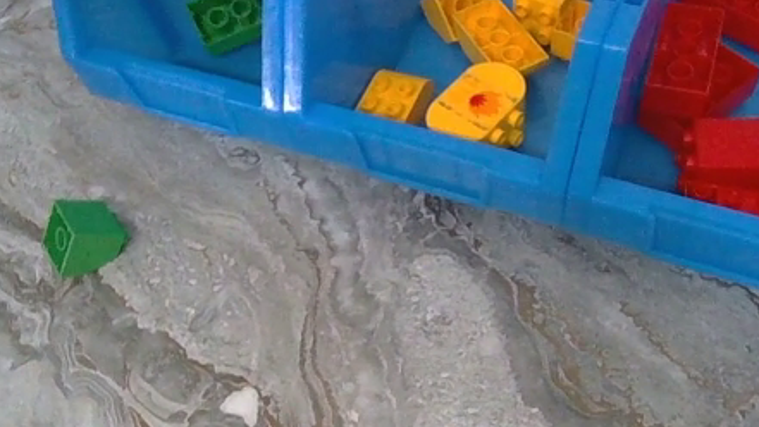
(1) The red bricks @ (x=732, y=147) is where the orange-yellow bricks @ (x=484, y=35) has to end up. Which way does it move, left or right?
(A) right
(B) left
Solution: (A) right
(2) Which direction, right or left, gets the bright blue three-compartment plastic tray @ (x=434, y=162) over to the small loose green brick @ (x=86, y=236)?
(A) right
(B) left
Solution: (B) left
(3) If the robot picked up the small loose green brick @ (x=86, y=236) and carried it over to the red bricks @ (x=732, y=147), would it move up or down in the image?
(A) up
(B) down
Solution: (A) up
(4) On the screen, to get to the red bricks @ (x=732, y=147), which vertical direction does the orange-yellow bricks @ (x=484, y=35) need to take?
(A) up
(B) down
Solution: (B) down
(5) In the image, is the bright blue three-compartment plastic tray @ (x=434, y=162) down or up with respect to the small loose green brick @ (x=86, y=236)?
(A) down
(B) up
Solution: (B) up
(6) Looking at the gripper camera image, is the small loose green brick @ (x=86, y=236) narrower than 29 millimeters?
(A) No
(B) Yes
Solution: (A) No
